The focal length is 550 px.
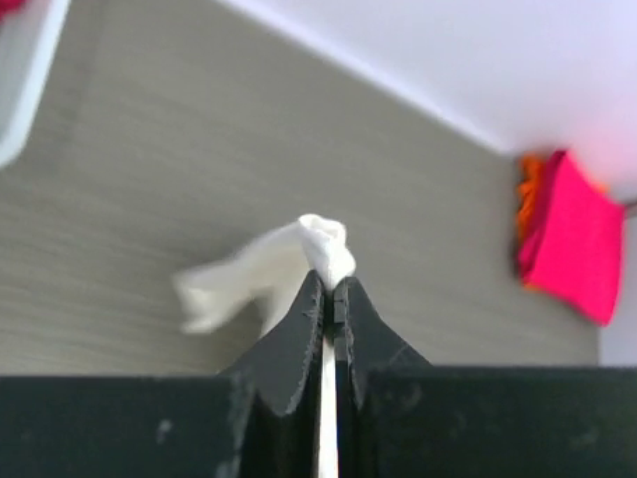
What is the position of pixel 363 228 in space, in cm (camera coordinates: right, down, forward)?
(5.8, -1.4, 69.1)

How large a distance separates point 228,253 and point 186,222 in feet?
0.18

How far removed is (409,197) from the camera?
745 mm

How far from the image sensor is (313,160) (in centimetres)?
67.5

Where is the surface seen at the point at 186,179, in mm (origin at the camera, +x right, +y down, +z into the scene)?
(-139, -63, 585)

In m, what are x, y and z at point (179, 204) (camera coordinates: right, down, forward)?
(-0.143, -0.036, 0.575)

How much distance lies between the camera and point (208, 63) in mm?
628

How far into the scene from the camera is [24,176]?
505 mm

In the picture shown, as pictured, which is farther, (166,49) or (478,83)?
(478,83)

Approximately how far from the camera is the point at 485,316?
76.9 centimetres

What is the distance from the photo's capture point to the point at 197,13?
2.085ft

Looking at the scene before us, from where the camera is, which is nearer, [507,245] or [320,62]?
[320,62]

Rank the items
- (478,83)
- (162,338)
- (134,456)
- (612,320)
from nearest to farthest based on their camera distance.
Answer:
(134,456) < (162,338) < (478,83) < (612,320)

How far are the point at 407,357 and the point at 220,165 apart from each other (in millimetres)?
542

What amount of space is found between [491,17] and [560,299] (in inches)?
18.42

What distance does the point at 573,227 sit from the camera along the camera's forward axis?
84.1cm

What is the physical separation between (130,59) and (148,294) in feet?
0.82

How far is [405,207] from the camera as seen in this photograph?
73.6cm

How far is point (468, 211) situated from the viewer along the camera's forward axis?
80.0 centimetres

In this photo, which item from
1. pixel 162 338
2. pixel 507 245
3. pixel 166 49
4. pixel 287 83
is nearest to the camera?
pixel 162 338

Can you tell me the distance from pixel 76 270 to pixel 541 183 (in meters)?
0.68

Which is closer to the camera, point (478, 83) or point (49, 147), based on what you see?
point (49, 147)

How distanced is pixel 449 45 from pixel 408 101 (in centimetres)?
11.4
